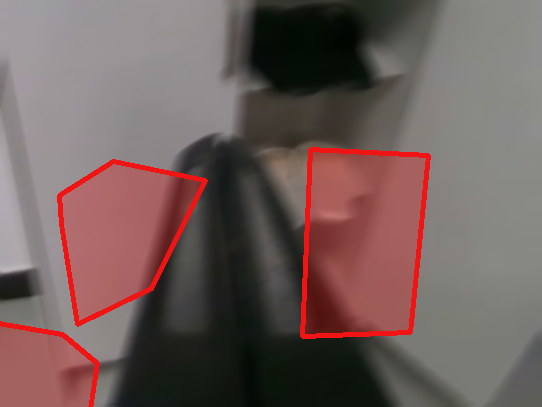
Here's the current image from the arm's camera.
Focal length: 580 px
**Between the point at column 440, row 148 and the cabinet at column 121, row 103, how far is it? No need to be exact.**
About 40 cm.

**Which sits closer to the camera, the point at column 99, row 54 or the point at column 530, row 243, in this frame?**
The point at column 99, row 54.

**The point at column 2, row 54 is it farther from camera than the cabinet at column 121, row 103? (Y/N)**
N.

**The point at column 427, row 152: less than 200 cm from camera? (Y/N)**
Y.

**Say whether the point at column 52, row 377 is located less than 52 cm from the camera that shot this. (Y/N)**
N.

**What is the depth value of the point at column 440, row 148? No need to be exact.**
About 76 cm.

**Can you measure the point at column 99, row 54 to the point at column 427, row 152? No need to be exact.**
About 44 cm.

